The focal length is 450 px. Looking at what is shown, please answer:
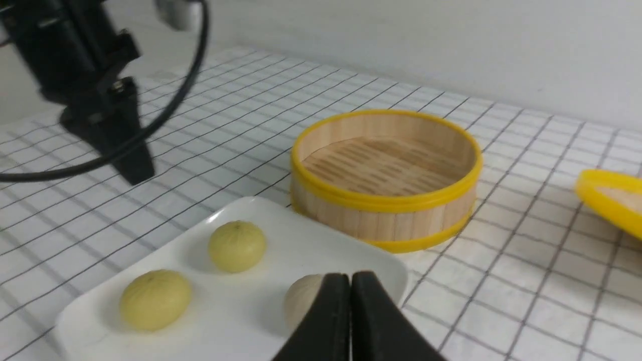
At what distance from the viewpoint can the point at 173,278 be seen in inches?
15.95

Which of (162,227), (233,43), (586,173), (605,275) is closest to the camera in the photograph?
(605,275)

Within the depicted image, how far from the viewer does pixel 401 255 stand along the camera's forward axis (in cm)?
49.6

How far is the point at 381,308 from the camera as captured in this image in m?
0.094

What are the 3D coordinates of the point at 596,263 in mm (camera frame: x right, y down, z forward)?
(272, 77, 469)

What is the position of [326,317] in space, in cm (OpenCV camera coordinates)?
(-0.1, 2.6, 9.1)

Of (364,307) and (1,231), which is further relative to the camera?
(1,231)

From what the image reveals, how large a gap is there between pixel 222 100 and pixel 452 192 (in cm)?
63.6

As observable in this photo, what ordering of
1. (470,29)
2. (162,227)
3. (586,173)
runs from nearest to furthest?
(586,173) < (162,227) < (470,29)

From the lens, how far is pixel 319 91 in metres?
0.975

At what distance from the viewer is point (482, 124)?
2.543 ft

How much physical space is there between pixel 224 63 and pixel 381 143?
711 millimetres

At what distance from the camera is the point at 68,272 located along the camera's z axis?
50.6cm

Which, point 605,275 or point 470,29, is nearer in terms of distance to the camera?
point 605,275

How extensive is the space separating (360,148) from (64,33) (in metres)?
0.428

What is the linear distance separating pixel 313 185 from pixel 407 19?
0.562 metres

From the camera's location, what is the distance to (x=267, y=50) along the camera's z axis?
1.242m

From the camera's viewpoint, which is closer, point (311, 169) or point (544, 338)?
point (544, 338)

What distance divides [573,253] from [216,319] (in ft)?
1.219

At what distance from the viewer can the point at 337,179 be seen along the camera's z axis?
0.581 m

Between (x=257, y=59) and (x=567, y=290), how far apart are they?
1003 mm

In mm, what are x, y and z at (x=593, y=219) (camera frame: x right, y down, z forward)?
(306, 36, 534)

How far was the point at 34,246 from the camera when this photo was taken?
0.549 m
